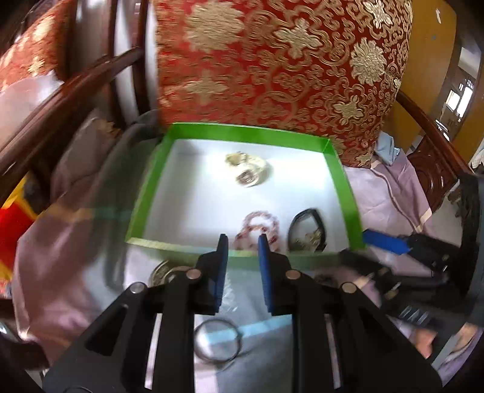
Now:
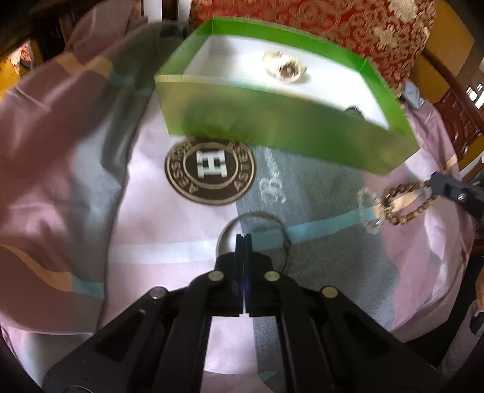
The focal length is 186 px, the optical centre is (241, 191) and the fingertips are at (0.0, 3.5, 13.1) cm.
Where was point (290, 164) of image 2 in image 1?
[242, 280]
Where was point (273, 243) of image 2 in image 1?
[228, 337]
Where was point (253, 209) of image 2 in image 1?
[212, 317]
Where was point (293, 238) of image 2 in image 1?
[243, 333]
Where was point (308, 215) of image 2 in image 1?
[254, 318]
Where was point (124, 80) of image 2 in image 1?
[107, 212]
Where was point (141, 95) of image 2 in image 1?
[123, 220]
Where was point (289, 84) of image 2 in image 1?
[249, 188]
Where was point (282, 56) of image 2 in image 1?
[240, 163]
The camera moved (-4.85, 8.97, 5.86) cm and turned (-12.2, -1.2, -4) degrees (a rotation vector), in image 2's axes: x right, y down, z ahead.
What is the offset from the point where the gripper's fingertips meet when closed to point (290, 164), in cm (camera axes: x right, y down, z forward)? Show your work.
Match in image 1: (242, 280)
Lens distortion: too large to triangulate
Depth ≈ 17.7 cm
Right of the camera ≈ 4.8 cm
Down from the camera ≈ -2.7 cm
Offset = (right, down, depth) - fingertips = (4.8, -2.7, 17.7) - (0.0, 3.5, 13.1) = (4.8, -6.2, 4.6) cm
Would closing now pinch that exact spot? no
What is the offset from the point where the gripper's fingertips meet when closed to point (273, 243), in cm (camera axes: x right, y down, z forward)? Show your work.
Match in image 1: (228, 337)
Lens distortion: too large to triangulate
Depth ≈ 14.1 cm
Right of the camera ≈ 2.5 cm
Down from the camera ≈ 4.1 cm
Offset = (right, down, depth) - fingertips = (2.5, 4.1, 14.1) - (0.0, 3.5, 13.1) = (2.5, 0.6, 1.0) cm
Would closing now pinch that exact spot? maybe
